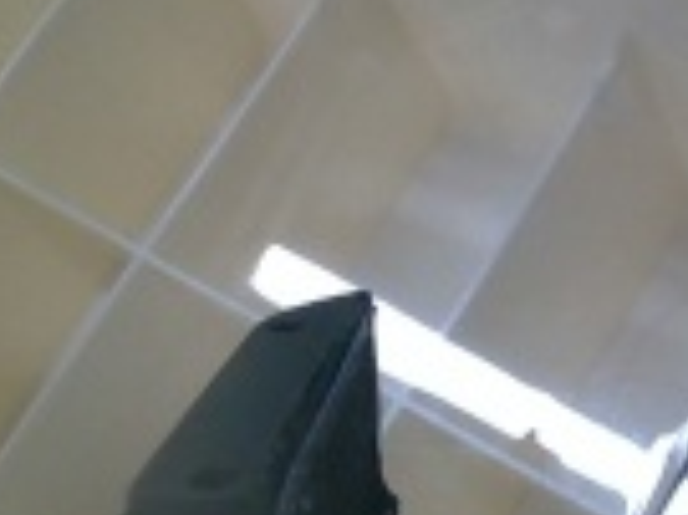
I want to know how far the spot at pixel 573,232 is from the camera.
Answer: ~0.170 m.
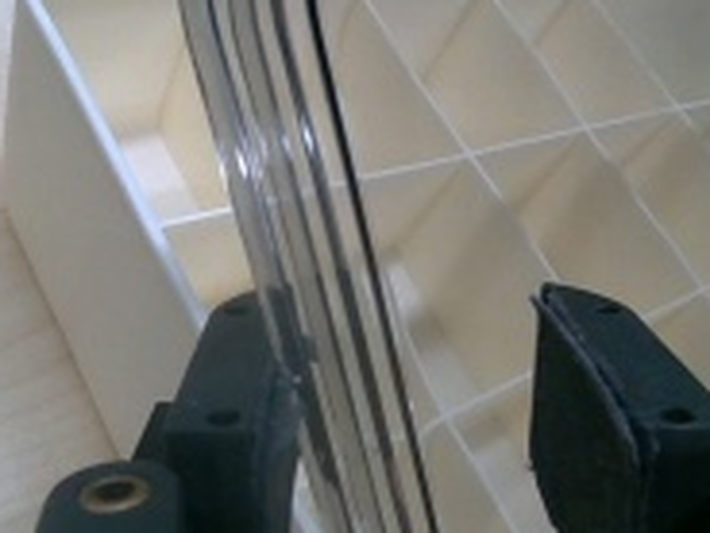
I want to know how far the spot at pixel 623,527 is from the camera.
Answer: ~0.076 m.
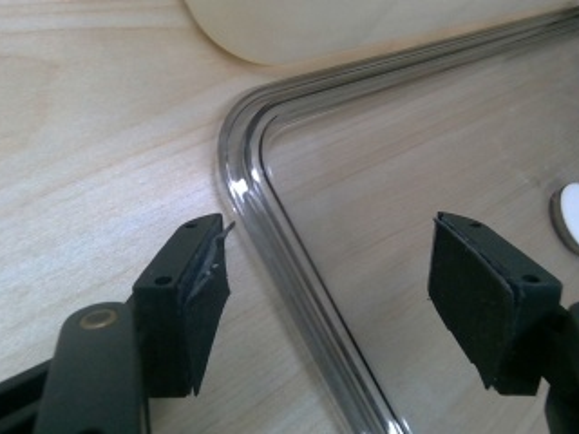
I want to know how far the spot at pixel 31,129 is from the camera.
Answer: ~0.103 m.
